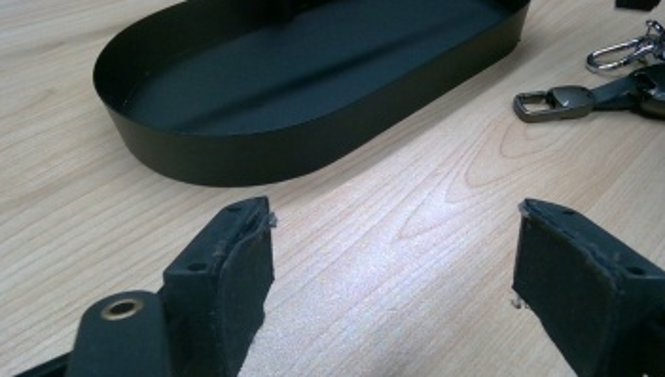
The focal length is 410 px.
Give me the depth of pixel x=205, y=27. Answer: It's 28 cm away.
distance from camera to pixel x=440, y=150? Answer: 21 cm from the camera.
Find the distance between pixel x=99, y=222 and the camera. Answer: Estimated at 18 cm.
Of pixel x=347, y=2 and pixel x=459, y=122, which lies nearer to the camera? Answer: pixel x=459, y=122
